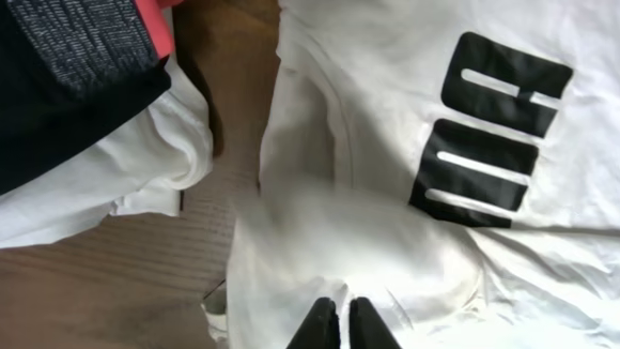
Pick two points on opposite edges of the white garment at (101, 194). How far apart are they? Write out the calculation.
Real size ≈ 11.4 cm
Endpoints: (41, 243), (207, 110)
Size in the image = √((207 − 41)² + (243 − 110)²) = 213 px
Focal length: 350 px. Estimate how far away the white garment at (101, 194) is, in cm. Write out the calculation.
Distance = focal length × real size ÷ size in the image = 350 × 11.4 ÷ 213 = 18.7 cm
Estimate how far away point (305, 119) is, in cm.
22.0
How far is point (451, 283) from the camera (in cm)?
24.9
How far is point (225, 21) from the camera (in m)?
0.21
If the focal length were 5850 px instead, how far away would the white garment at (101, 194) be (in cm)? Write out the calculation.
Distance = focal length × real size ÷ size in the image = 5850 × 11.4 ÷ 213 = 313.1 cm
